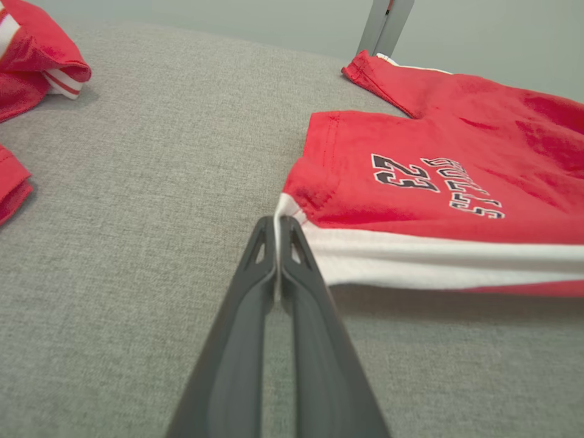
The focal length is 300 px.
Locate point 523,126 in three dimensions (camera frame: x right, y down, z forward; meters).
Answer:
(0.195, -0.078, 0.257)

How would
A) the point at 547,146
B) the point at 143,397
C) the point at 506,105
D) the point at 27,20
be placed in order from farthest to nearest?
the point at 506,105
the point at 547,146
the point at 27,20
the point at 143,397

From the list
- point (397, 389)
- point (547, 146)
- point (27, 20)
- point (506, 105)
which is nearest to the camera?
point (397, 389)

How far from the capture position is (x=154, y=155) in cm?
16.9

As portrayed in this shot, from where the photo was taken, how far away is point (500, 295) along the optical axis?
16.0 cm

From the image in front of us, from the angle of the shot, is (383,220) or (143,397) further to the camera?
(383,220)

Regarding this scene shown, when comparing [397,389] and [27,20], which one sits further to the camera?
[27,20]

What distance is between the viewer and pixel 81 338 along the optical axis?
10.8 cm

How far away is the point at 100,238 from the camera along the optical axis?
13.2 cm

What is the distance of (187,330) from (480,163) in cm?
21.4

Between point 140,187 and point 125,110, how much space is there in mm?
75

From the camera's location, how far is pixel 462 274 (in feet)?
0.412

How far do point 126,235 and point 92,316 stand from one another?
39mm

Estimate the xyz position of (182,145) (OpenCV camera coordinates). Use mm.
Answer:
(-68, -46, 179)

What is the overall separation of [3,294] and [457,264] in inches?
7.30

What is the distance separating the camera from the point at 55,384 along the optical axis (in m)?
0.098

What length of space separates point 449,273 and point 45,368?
0.158 m

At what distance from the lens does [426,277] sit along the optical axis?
0.400 feet

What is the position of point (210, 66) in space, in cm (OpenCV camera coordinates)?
(-7.3, -13.7, 25.6)

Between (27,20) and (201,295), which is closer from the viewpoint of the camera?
(201,295)

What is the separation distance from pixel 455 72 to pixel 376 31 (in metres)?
0.199

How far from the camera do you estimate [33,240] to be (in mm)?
124

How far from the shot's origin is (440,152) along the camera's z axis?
20.8cm
